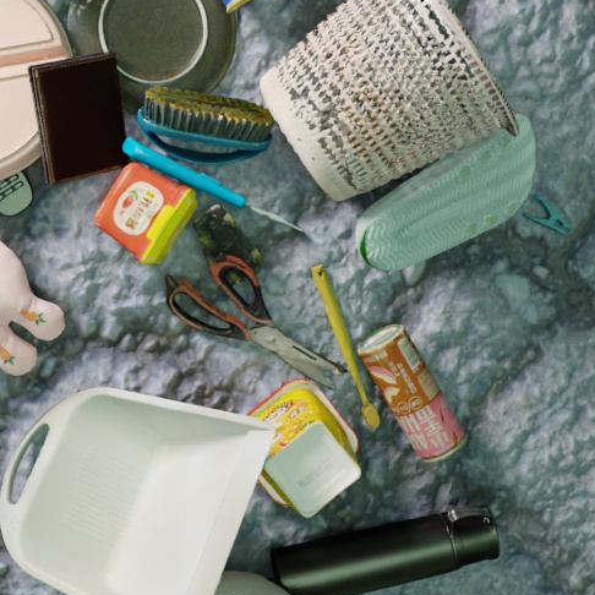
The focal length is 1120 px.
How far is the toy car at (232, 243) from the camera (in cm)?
118.9
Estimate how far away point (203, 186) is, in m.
1.169
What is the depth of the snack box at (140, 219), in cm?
115.9
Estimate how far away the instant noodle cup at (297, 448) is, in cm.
117.3
